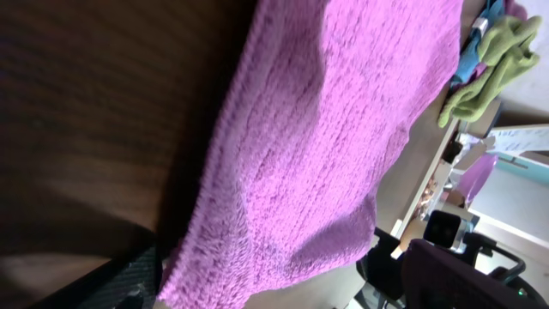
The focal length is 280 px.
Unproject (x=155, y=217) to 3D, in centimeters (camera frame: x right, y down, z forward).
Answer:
(-4.1, 2.1, 9.3)

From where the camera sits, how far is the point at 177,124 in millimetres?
85

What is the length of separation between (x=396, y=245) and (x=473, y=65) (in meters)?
0.336

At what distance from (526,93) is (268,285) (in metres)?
1.299

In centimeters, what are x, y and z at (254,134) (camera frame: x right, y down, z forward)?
(-0.9, -0.8, 10.7)

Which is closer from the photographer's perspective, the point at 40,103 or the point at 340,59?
the point at 40,103

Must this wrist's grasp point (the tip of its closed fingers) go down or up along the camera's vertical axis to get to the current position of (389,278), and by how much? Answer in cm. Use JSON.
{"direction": "down", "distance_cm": 11.4}

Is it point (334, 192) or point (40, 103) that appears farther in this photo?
point (334, 192)

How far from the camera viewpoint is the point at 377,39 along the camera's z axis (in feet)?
0.533

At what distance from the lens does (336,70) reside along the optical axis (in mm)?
139

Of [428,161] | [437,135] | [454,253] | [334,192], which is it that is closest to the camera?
[334,192]

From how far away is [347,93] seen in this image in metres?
0.160

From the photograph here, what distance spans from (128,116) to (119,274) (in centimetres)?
4.3

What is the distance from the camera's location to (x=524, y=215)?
2.525 meters

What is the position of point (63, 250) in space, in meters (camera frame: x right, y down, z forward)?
(-0.056, 0.025, 0.073)

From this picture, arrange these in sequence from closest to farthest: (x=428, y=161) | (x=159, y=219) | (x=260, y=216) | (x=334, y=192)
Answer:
(x=159, y=219) → (x=260, y=216) → (x=334, y=192) → (x=428, y=161)

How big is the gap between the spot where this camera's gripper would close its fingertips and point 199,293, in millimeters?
36

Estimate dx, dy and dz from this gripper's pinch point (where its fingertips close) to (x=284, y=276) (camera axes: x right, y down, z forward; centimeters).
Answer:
(0.5, 4.2, 7.7)

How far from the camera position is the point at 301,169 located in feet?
0.498

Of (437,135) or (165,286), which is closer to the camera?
(165,286)

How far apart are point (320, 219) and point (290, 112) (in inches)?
4.58

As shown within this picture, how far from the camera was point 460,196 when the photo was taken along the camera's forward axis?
1.562m

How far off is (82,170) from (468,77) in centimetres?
61.4

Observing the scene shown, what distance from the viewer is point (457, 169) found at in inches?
44.79

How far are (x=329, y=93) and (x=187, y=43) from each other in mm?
84

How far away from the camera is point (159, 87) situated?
0.076 meters

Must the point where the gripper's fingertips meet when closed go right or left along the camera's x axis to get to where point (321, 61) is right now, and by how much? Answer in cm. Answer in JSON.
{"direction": "right", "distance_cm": 2.0}
